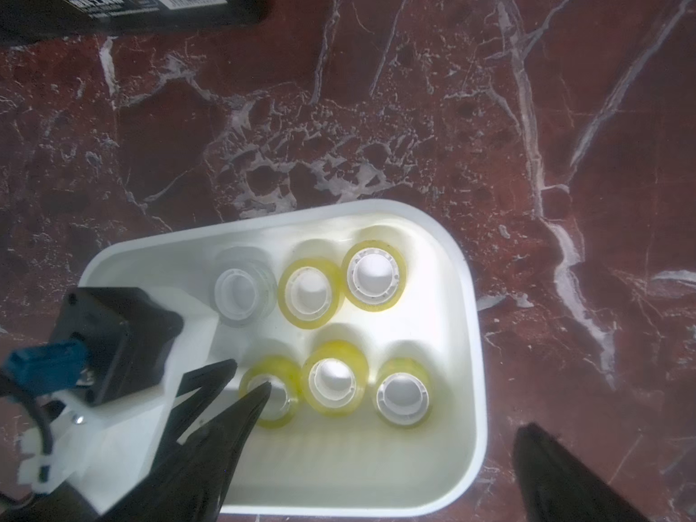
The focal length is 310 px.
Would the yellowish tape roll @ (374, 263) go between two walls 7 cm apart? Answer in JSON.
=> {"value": true}
